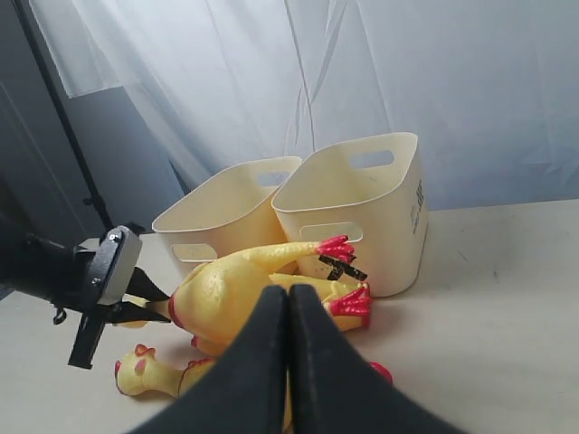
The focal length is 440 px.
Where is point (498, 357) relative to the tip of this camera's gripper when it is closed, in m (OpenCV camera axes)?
(0.202, 0.120, 0.313)

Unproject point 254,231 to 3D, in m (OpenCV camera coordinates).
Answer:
(-0.045, 0.045, 0.598)

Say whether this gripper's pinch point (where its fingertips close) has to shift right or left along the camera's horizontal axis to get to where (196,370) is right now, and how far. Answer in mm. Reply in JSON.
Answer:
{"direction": "left", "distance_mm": 102}

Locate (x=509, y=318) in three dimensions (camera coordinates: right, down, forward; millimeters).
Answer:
(234, 127, 474)

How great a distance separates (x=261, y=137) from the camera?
0.979 metres

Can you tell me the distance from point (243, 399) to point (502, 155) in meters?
0.807

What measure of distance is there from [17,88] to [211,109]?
978mm

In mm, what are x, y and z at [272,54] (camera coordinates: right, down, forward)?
(-30, -280, 871)

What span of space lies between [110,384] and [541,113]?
74.7cm

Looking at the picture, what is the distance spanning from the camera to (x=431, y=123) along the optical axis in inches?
31.48

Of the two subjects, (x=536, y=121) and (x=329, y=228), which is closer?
(x=329, y=228)

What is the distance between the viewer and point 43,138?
5.409 ft

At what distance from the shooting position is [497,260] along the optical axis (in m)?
0.567

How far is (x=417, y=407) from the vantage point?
2.56 inches

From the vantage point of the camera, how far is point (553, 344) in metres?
0.428

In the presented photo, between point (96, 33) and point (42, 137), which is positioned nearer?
point (96, 33)

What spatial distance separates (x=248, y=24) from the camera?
86.5cm

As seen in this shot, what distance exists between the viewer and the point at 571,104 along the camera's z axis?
2.265 feet

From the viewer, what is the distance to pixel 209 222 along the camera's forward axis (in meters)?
0.765

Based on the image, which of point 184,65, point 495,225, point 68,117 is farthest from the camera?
point 68,117

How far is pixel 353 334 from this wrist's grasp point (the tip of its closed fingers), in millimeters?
430

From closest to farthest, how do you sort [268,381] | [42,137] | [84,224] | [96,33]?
1. [268,381]
2. [96,33]
3. [42,137]
4. [84,224]

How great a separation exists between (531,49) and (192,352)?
65.9 cm

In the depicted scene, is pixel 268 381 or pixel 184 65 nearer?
pixel 268 381

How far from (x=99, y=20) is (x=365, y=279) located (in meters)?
0.896

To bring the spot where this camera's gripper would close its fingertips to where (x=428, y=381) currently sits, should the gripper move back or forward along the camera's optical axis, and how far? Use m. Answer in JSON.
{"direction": "forward", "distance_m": 0.314}

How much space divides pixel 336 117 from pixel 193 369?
550 millimetres
